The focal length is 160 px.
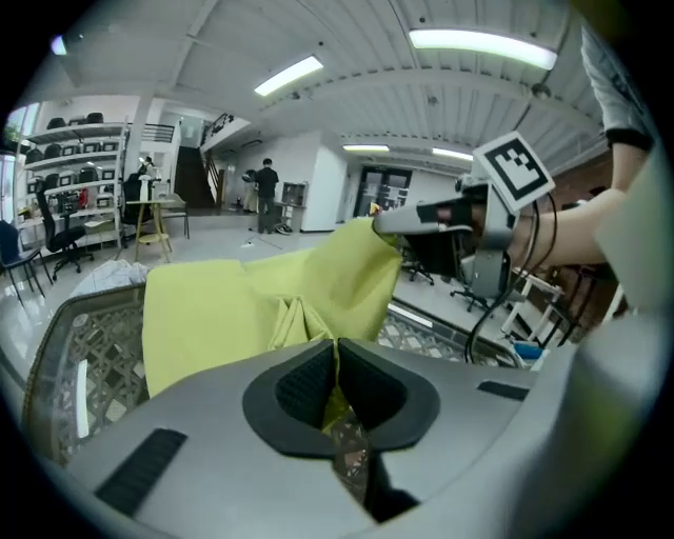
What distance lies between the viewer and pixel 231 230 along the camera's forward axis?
3069 millimetres

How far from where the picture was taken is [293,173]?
3844mm

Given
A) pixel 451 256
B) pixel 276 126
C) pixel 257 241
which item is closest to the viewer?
pixel 451 256

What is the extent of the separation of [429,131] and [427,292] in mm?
3142

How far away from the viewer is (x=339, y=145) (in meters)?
3.836

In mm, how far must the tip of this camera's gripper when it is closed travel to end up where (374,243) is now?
113

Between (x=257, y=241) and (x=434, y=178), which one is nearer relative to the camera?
(x=257, y=241)

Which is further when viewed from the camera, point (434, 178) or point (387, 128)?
point (434, 178)

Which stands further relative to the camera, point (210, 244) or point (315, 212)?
point (315, 212)

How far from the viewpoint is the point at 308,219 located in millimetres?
4042

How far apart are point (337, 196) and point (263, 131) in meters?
2.945

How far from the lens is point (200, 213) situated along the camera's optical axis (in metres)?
2.931

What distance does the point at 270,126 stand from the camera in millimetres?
3197

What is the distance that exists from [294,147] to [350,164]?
1.818 meters

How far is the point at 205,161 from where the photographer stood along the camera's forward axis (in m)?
4.516

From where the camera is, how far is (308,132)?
3351 mm

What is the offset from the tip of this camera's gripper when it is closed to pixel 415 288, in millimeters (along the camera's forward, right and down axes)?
(1951, 1137, 302)

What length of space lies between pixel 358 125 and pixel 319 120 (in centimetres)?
89.2

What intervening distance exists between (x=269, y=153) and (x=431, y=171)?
192.20 inches

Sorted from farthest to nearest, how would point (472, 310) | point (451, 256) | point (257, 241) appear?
1. point (257, 241)
2. point (472, 310)
3. point (451, 256)

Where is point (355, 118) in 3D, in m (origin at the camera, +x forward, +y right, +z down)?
(2.601, 0.454, -3.043)

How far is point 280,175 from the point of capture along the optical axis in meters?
4.053

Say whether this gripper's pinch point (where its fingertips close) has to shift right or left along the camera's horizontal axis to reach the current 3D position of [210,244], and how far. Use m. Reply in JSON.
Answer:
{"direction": "left", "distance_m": 1.924}

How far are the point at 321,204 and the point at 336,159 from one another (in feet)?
4.498

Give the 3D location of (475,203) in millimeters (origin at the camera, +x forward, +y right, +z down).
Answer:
(115, 135, -57)

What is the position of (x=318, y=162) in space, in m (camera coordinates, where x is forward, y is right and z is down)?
(3.549, -0.377, -2.525)

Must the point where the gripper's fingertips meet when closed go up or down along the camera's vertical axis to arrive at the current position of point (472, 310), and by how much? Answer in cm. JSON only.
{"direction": "down", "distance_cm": 58.2}
